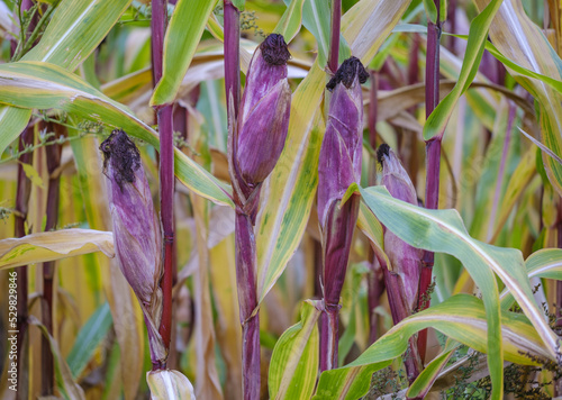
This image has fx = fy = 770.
Kindly provide the distance between the green leaf near column 89, row 339 and the purple corn cob near column 334, row 190. Answer: 577 mm.
What is the longest measurement of the purple corn cob near column 334, row 190? Answer: 287 mm.
Identify the one closer to the camera: the green leaf near column 89, row 339 or the purple corn cob near column 334, row 190. Answer: The purple corn cob.
